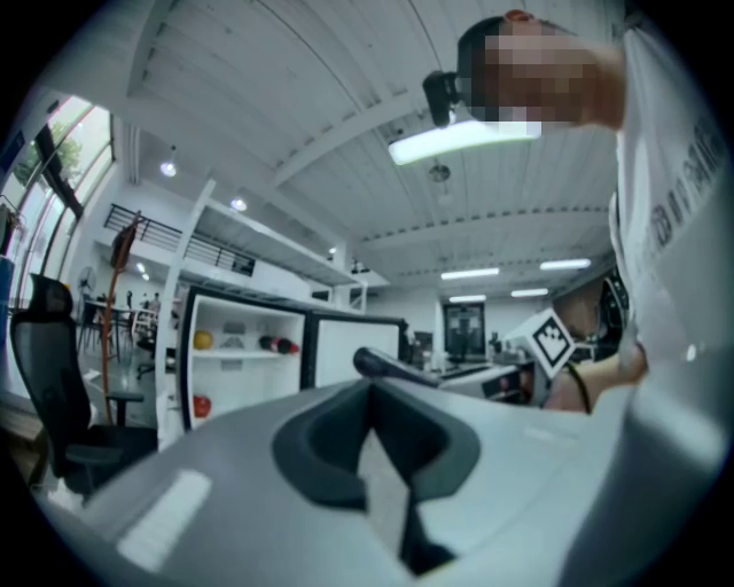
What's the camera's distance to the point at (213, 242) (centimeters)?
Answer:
It's 122 centimeters away.
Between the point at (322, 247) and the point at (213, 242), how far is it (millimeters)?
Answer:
Estimated: 3666 millimeters.
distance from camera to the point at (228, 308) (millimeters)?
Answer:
Approximately 564 millimeters.
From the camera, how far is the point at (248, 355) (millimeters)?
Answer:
That's 476 millimeters.
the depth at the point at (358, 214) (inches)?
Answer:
Somewhere near 99 inches.
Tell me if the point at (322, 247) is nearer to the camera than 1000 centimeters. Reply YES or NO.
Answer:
YES
